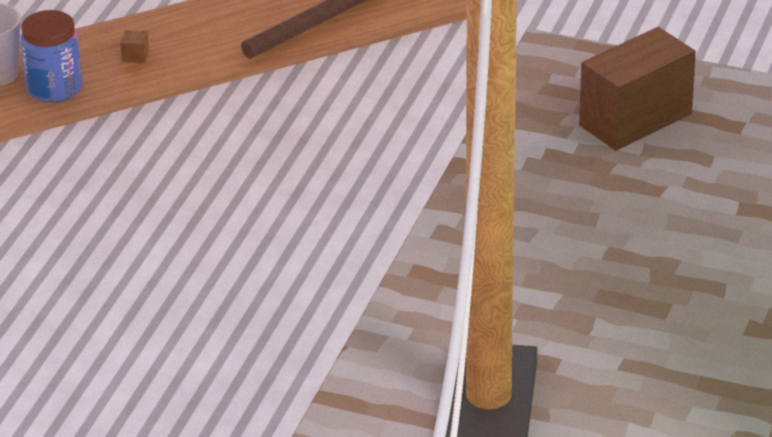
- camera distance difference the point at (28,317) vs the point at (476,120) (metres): 1.8
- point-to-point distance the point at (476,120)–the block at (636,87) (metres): 0.4
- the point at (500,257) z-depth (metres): 1.7
